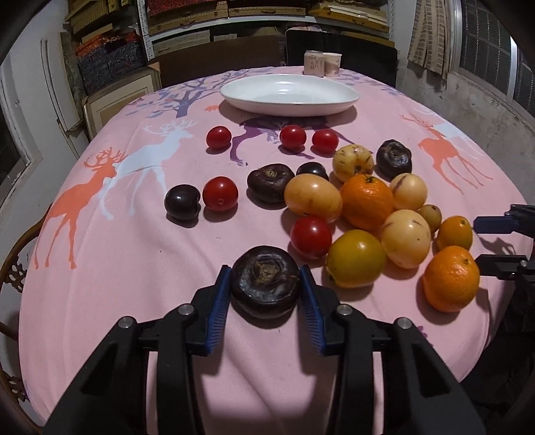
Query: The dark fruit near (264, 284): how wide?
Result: Approx. 37 mm.
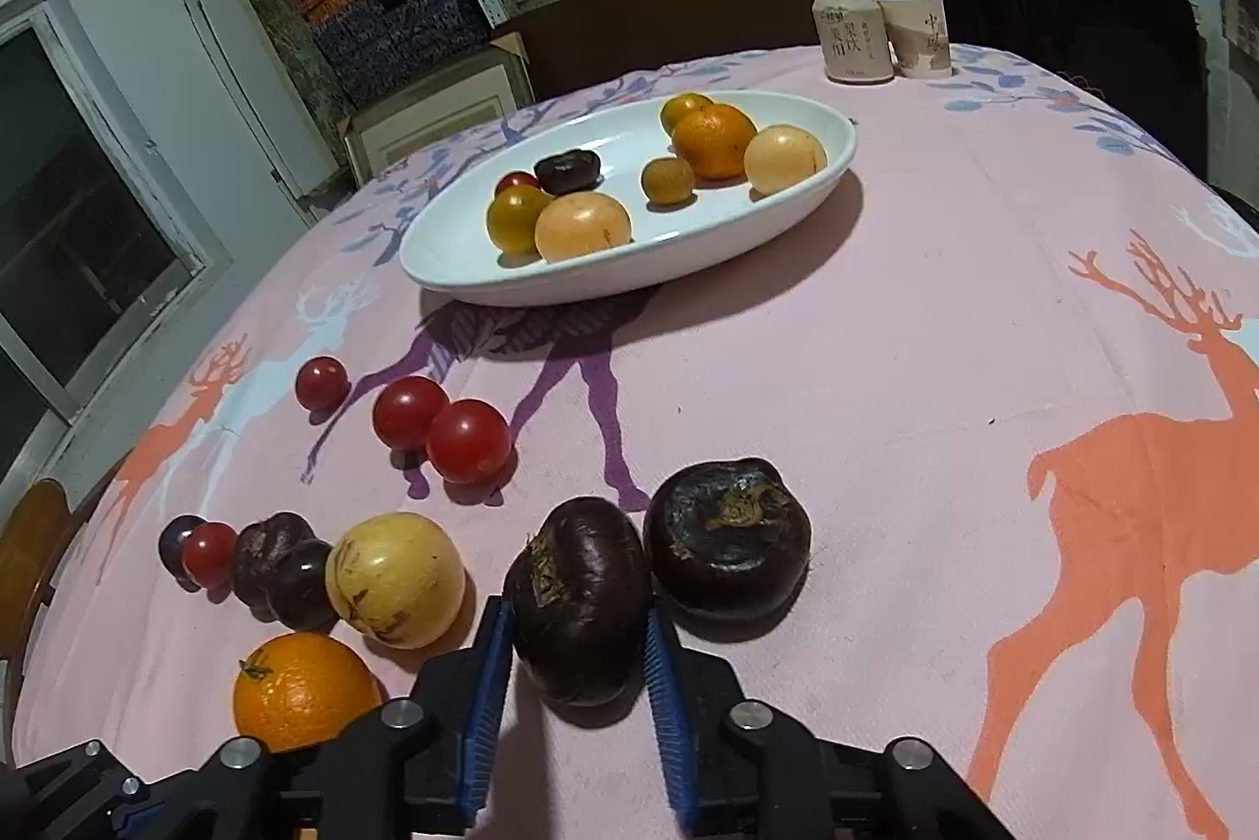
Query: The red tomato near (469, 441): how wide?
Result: Approx. 28 mm.
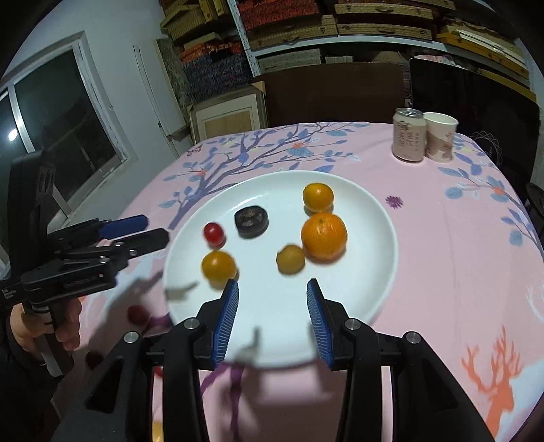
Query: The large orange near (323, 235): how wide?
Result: Approx. 46 mm.
